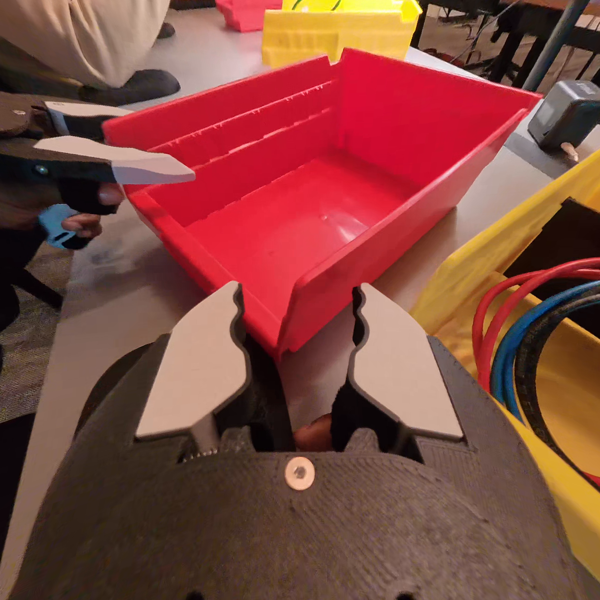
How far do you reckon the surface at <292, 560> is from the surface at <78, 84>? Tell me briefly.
Close to 814 millimeters.
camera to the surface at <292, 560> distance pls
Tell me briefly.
About 40 millimeters from the camera.
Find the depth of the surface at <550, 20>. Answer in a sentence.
The camera is 1234 millimeters from the surface at <550, 20>.
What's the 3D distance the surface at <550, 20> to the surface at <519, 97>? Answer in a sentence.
I get 1886 millimeters.
